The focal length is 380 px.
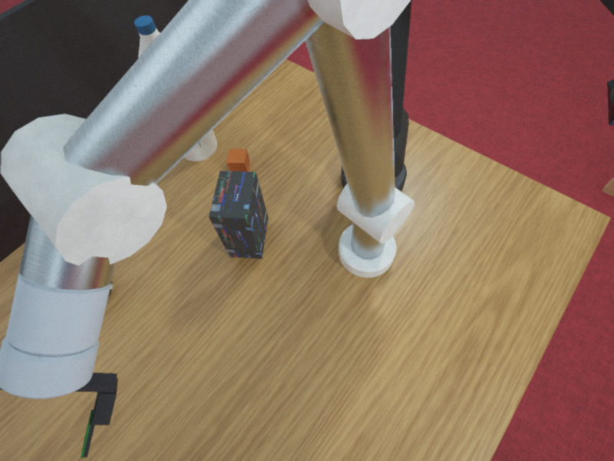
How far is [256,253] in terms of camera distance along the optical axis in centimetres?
74.0

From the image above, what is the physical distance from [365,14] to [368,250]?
0.494 metres

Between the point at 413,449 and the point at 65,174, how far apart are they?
59.7 centimetres

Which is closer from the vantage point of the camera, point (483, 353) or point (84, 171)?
point (84, 171)

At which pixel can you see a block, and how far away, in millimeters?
(238, 160), 834 millimeters

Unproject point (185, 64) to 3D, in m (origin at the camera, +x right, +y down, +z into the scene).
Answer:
(-0.071, -0.097, 0.225)

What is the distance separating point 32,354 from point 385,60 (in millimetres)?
342

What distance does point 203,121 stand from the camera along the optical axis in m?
0.251

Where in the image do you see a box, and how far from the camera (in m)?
(239, 213), 0.628 m

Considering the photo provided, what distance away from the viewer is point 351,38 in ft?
0.825

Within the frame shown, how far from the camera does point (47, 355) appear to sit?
284 millimetres

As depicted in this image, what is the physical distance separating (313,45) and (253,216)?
42.3 centimetres

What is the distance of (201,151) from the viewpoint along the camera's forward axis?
0.868 metres

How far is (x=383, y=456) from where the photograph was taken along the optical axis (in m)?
0.587

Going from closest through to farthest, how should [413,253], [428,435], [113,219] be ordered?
[113,219]
[428,435]
[413,253]

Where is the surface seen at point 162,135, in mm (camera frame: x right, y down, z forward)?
(-94, -61, 248)

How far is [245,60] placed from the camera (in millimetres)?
227

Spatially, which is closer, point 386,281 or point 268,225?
point 386,281

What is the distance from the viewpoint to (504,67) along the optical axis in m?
2.174
